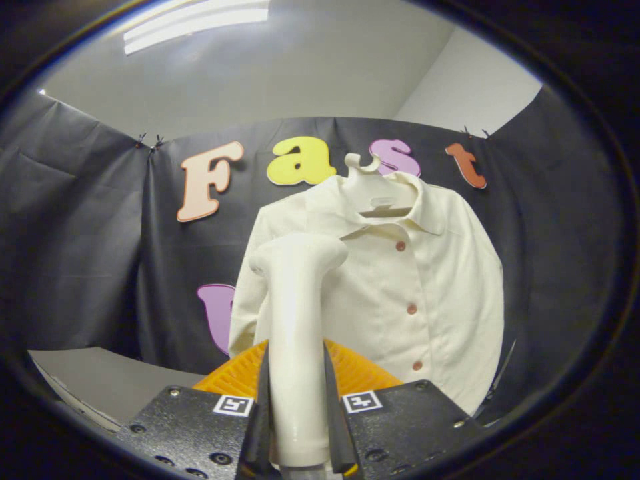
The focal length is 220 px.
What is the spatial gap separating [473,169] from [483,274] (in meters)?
0.824

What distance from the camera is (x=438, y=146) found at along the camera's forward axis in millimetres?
827

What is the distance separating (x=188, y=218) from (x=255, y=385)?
70.3cm

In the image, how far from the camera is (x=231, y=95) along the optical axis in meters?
1.492

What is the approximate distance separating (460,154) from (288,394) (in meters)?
1.171

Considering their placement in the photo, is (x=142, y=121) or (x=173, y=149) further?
(x=142, y=121)

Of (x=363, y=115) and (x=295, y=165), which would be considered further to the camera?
(x=363, y=115)

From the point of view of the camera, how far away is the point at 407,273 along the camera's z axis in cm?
27.0

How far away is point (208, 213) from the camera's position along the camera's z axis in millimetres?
635

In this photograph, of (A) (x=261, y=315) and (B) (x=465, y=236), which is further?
(B) (x=465, y=236)

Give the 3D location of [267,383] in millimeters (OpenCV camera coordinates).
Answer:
(-24, 80, 83)

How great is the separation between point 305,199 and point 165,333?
0.657 meters

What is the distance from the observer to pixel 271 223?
304mm

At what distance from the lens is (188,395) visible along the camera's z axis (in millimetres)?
51

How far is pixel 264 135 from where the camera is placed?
773mm

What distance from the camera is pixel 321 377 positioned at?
0.310ft

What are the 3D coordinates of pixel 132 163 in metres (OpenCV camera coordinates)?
(-0.747, -0.376, 0.588)

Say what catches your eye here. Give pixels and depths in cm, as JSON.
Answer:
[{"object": "shirt", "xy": [393, 287], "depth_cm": 26.1}]
